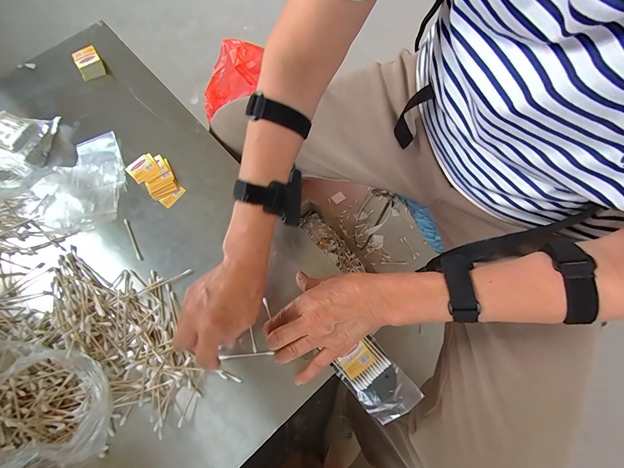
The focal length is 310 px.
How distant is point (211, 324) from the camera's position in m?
0.31

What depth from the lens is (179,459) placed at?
0.36 meters

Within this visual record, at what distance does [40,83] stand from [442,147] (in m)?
0.70

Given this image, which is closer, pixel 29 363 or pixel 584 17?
pixel 584 17

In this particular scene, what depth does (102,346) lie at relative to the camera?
15.55 inches

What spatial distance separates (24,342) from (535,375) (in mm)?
603

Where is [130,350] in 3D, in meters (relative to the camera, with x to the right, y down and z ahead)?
(-0.234, 0.150, 0.395)

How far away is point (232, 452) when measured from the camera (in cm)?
35.9

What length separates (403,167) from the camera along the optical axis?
42.9 centimetres

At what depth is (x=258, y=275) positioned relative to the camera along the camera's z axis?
1.092 ft

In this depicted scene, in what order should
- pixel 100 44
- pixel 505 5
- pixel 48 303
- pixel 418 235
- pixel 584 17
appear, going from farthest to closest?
pixel 418 235 > pixel 100 44 > pixel 48 303 > pixel 505 5 > pixel 584 17

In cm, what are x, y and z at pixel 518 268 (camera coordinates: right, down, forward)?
(19.1, 3.2, 28.4)

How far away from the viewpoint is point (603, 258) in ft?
0.82

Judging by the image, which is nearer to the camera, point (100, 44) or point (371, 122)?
point (371, 122)

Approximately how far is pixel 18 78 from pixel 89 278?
0.44 metres

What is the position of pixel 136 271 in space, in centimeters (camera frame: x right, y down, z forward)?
(-24.9, 5.3, 43.6)

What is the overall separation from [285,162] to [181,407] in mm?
321

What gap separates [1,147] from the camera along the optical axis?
48.3cm

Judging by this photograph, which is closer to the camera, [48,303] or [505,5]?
[505,5]

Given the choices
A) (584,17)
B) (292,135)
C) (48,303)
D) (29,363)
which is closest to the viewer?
(584,17)

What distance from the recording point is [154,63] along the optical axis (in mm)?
1126

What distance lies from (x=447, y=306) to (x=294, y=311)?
6.61 inches

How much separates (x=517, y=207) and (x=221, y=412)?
41.5cm
